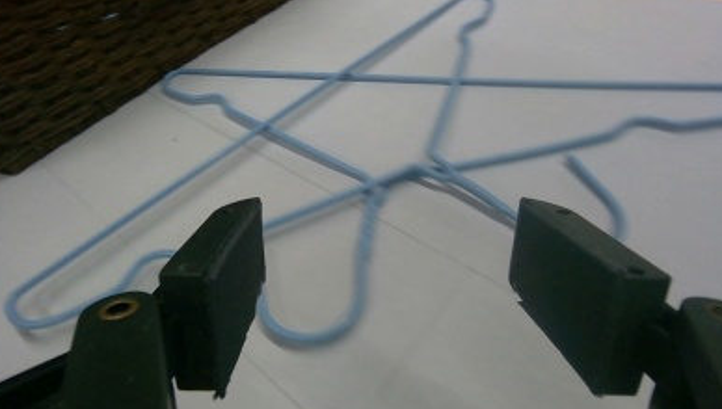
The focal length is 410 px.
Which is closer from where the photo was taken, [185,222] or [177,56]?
[185,222]

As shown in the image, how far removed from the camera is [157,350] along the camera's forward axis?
0.057 meters

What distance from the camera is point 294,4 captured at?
37.9 cm

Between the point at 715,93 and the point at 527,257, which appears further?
the point at 715,93

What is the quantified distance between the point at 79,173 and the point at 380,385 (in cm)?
24.1

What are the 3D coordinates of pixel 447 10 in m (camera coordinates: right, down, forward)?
(0.072, -0.163, 0.341)

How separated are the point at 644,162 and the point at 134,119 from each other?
0.329 meters

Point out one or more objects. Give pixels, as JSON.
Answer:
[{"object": "hangers", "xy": [395, 173]}]

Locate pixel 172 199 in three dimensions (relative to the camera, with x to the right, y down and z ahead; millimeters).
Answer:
(-114, -3, 240)

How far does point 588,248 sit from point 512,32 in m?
0.283

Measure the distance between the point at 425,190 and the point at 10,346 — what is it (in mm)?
220

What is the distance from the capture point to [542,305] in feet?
0.280

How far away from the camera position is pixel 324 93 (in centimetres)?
28.8

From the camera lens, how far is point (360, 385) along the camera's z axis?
161 mm

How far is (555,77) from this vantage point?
0.269 m

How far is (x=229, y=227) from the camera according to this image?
8.3 cm

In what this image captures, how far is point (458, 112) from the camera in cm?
25.8

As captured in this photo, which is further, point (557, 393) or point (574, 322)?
point (557, 393)
